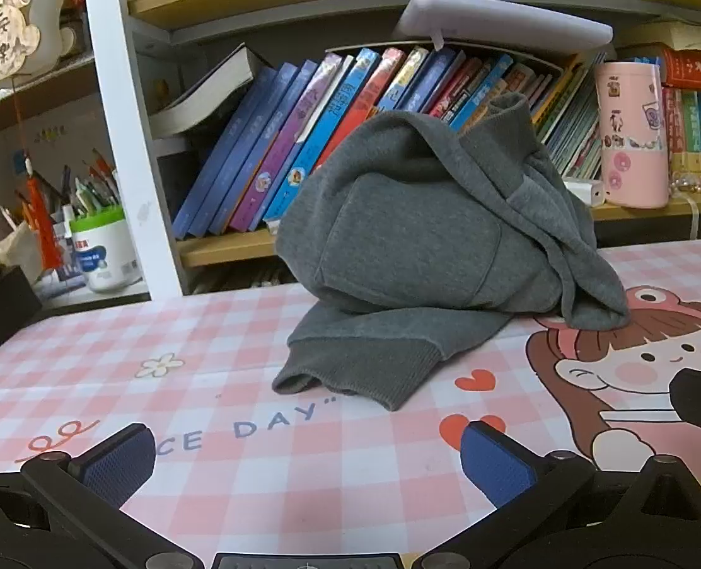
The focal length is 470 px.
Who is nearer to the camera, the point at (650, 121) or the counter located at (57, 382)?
the counter located at (57, 382)
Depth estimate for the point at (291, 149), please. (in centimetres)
52.4 centimetres
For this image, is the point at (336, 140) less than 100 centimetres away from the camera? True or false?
true
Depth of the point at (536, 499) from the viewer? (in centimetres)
7.3 centimetres
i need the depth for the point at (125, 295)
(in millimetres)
550 millimetres
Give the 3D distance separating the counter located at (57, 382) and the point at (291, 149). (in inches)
13.9 inches
